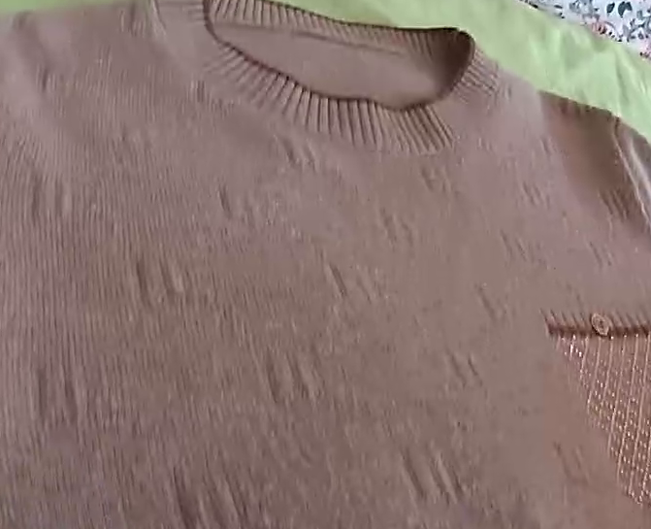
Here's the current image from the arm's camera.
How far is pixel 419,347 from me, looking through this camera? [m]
0.194 m
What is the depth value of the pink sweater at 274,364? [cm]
17.0 cm
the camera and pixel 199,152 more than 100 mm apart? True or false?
true
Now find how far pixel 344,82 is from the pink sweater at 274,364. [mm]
171 mm
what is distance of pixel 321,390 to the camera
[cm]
16.9 cm
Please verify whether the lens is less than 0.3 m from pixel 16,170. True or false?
true
